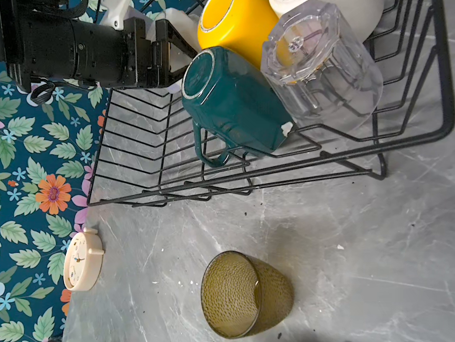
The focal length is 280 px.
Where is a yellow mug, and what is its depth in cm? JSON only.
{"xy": [239, 20], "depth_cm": 28.2}
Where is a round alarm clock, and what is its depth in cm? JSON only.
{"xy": [85, 251], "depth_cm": 64.0}
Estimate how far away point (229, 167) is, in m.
0.40
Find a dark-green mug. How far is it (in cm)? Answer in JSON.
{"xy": [230, 101], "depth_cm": 26.6}
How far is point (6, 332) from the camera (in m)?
0.69
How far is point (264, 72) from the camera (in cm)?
24.3
